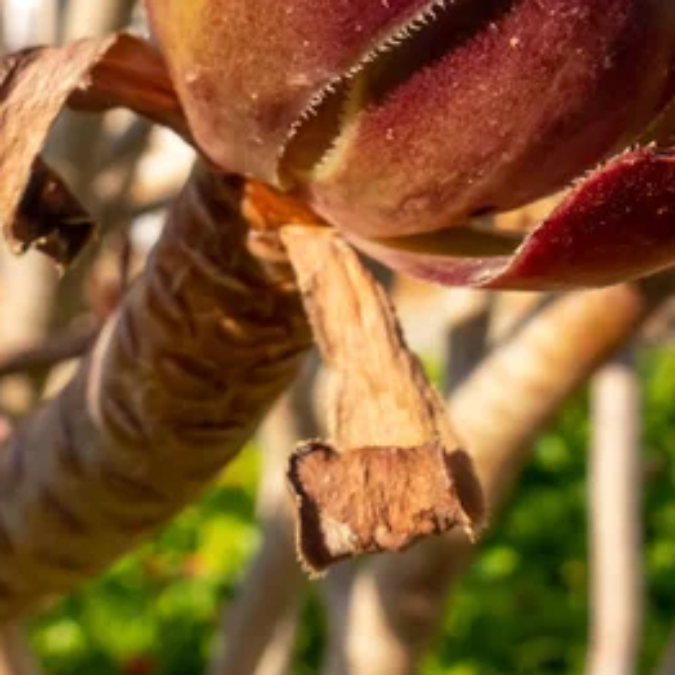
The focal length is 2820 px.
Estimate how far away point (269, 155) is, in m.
0.269
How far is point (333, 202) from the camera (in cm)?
27.3
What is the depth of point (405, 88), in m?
0.264
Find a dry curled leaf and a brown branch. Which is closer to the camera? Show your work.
Dry curled leaf: pixel (372, 421), depth ≈ 26.5 cm
Brown branch: pixel (617, 315), depth ≈ 36.7 cm
Compare the depths: 26.5 < 36.7
Answer: dry curled leaf
